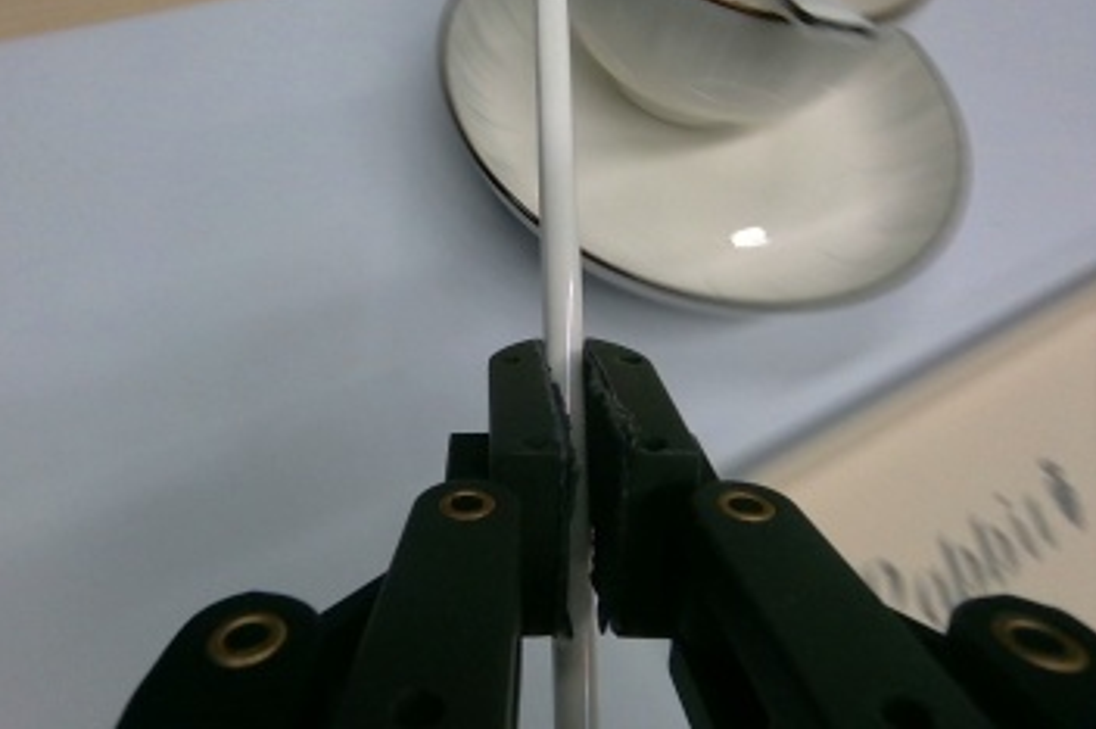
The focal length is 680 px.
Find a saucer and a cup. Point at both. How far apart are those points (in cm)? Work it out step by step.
Saucer: pixel (786, 213), depth ≈ 23.6 cm
Cup: pixel (720, 51), depth ≈ 18.5 cm
Offset in the image plane ≈ 5.2 cm
Depth offset = 23.6 − 18.5 = 5.1 cm
Straight-line distance = √(offset in the image plane² + depth offset²) = √(5.2² + 5.1²) = 7.3 cm
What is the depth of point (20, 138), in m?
0.221
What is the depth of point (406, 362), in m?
0.204
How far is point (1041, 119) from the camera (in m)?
0.293
